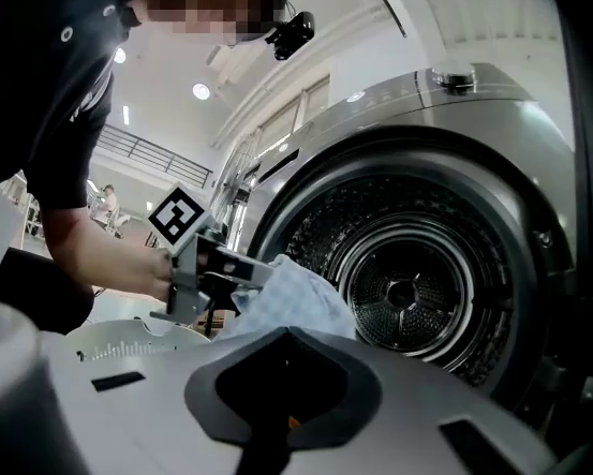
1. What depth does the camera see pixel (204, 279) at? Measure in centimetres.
Its depth is about 16.8 centimetres.
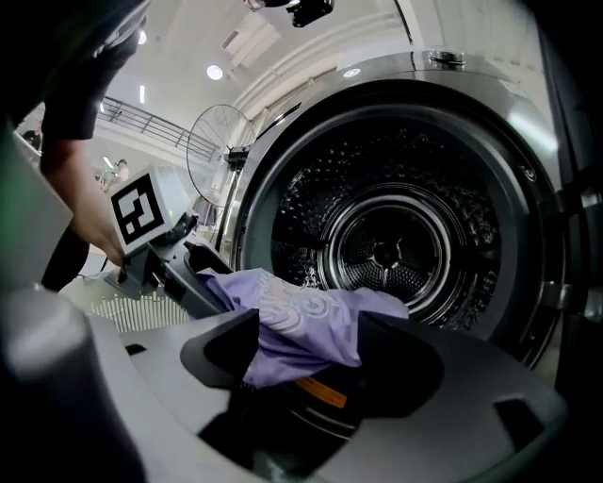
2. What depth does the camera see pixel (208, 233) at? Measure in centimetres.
Its depth is about 97.9 centimetres.
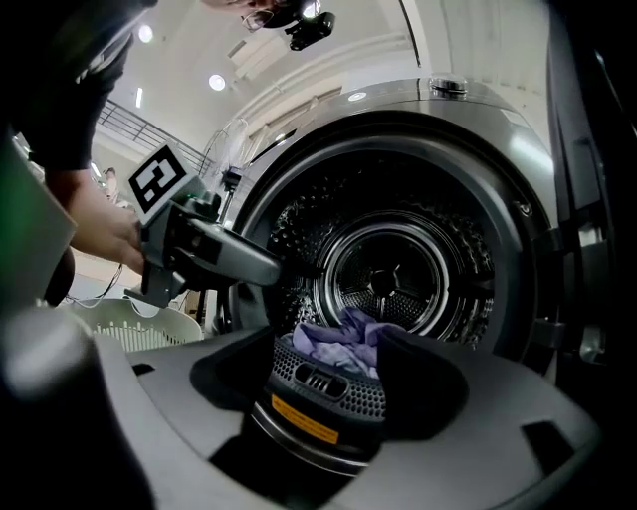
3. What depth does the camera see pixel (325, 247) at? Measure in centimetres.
Its depth is about 66.6 centimetres.
